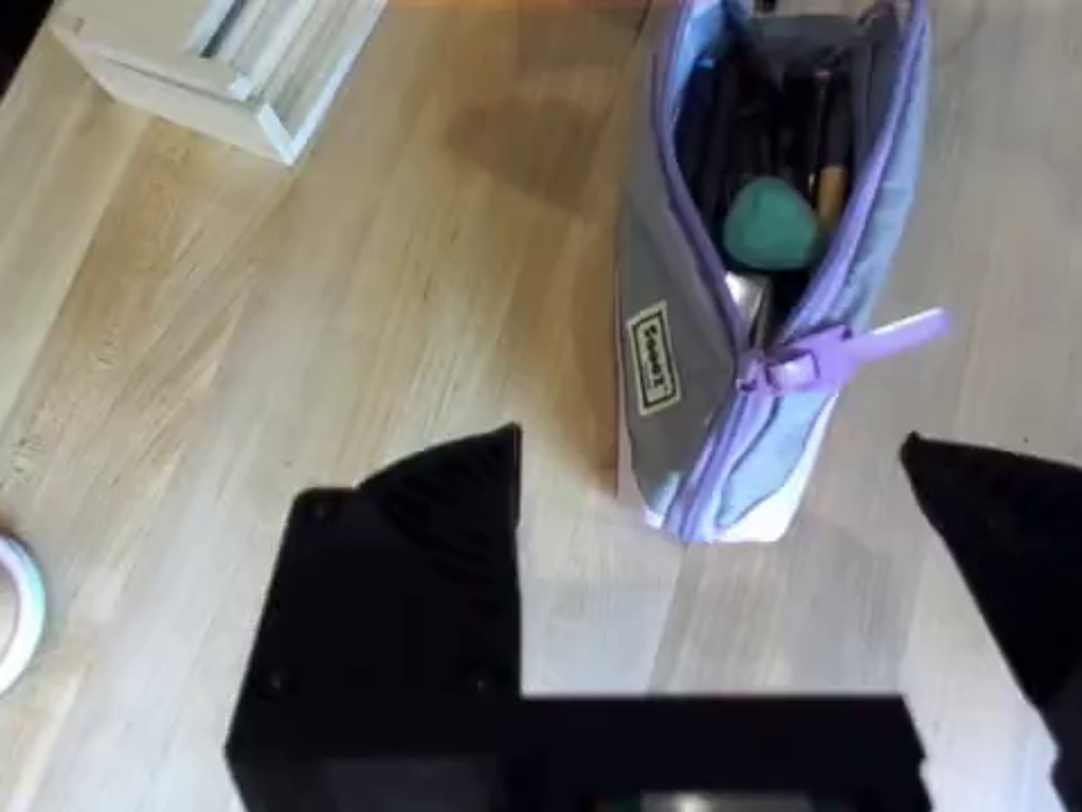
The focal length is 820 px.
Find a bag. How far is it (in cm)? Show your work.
Position in the image: (729, 391)
Edge pixels: (618, 270), (887, 270)
Span in the image = 887 - 618 = 269 px
Actual span ≈ 10.0 cm
Depth = focal length × actual span / span in the image = 820 × 10.0 / 269 = 30.5 cm
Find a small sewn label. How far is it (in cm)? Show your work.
Position in the image: (659, 393)
Edge pixels: (647, 307), (660, 408)
Span in the image = √((660 - 647)² + (408 - 307)²) = 102 px
Actual span ≈ 4.0 cm
Depth = focal length × actual span / span in the image = 820 × 4.0 / 102 = 32.2 cm
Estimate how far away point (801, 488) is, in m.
0.336
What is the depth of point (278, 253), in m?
0.404
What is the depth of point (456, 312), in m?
0.386
